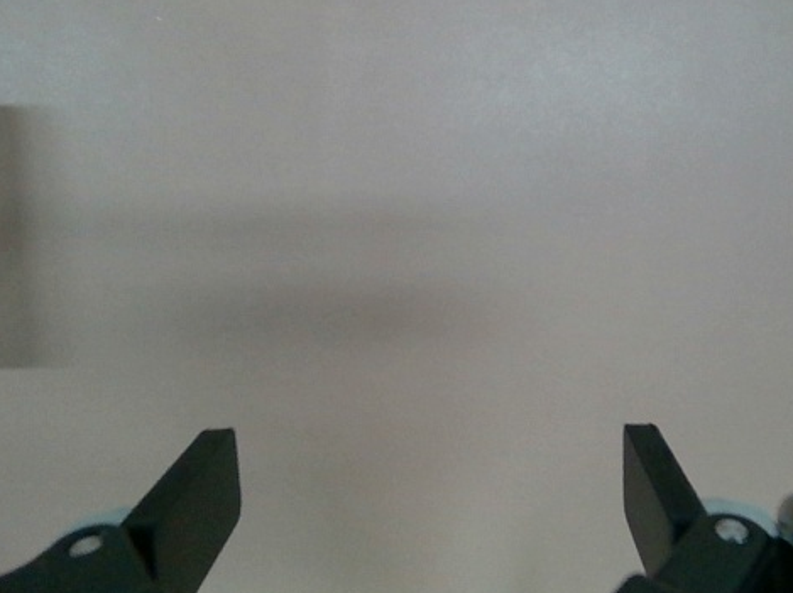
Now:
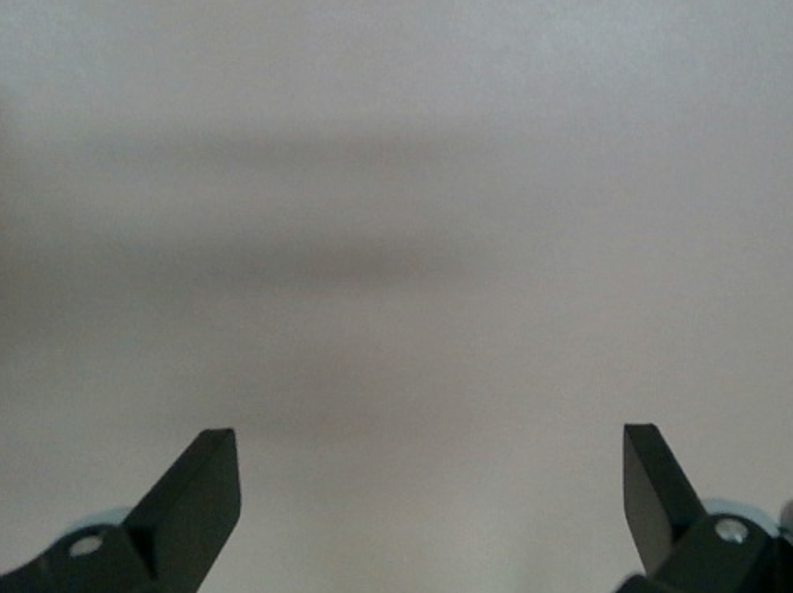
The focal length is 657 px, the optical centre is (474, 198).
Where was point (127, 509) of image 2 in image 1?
on the gripper
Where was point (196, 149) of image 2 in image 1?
[225, 164]
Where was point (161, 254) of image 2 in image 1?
[189, 259]
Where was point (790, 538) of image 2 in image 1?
on the gripper
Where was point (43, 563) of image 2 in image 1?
on the gripper
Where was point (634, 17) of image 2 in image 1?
[614, 49]
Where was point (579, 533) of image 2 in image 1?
[570, 527]
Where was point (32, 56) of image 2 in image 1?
[83, 81]
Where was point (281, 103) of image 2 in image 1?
[302, 123]
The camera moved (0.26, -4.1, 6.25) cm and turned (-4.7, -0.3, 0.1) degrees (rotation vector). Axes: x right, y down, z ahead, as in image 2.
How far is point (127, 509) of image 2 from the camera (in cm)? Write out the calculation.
In image 1: it moves with the camera, so can't triangulate
Depth by eye ≈ 61.1 cm
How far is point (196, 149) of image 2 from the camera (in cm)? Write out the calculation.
In image 1: (225, 164)
Lens distortion: small
Corrected for the turn = (225, 164) rotated by (4.7, 0.3, -0.1) degrees = (227, 110)
Shift in y = 110 − 149 = -39 px
Pixels from centre = 110 − 198 = -88 px
Depth = (focal length × move down − pixels from centre × move ahead) / shift = (657 × (-4.1) − (-88) × 6.25) / (-39) = (-2693.7 − (-550)) / (-39) = -2143.7 / (-39) = 55.0 cm
